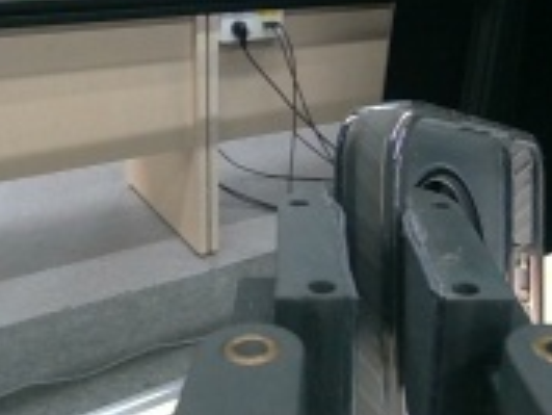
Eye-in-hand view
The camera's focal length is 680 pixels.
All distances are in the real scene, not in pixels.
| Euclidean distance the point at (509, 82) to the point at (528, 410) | 1.5 meters |
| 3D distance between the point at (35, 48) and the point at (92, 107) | 0.2 meters |
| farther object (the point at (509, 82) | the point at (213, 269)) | The point at (213, 269) |
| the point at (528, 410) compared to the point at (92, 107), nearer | The point at (528, 410) |
